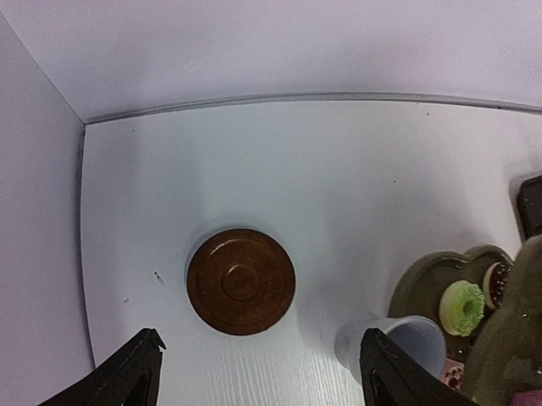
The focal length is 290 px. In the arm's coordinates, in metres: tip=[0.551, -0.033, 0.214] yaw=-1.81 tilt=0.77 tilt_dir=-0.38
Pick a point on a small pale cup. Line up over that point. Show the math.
Small pale cup: pixel (408, 341)
Spot straight below the gripper: (236, 310)
Error right in the picture ≈ 0.156 m
Error up in the picture ≈ -0.035 m
Picture right, in the arm's axes = (cos(yaw), sin(yaw)) = (cos(-1.81), sin(-1.81)) = (-0.237, -0.972)
Picture up, in the arm's axes = (-sin(yaw), cos(yaw)) = (0.972, -0.237)
Move = error right × picture right + error up × picture up = 0.156 × (-0.237, -0.972) + (-0.035) × (0.972, -0.237) = (-0.071, -0.143) m
New position = tip + move = (0.551, -0.033) + (-0.071, -0.143) = (0.480, -0.176) m
Distance to move = √((-0.071)² + (-0.143)²) = 0.160 m
Lined up to begin with (within 0.02 m)? 0.160 ≥ 0.02, so no
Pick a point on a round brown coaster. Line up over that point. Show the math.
Round brown coaster: pixel (241, 281)
Spot straight below the gripper: (236, 310)
Error right in the picture ≈ 0.005 m
Error up in the picture ≈ 0.031 m
Picture right, in the arm's axes = (cos(yaw), sin(yaw)) = (cos(-1.81), sin(-1.81)) = (-0.237, -0.972)
Picture up, in the arm's axes = (-sin(yaw), cos(yaw)) = (0.972, -0.237)
Move = error right × picture right + error up × picture up = 0.005 × (-0.237, -0.972) + 0.031 × (0.972, -0.237) = (0.029, -0.012) m
New position = tip + move = (0.551, -0.033) + (0.029, -0.012) = (0.580, -0.045) m
Distance to move = √(0.029² + (-0.012)²) = 0.031 m
Lined up to begin with (within 0.02 m)? 0.031 ≥ 0.02, so no
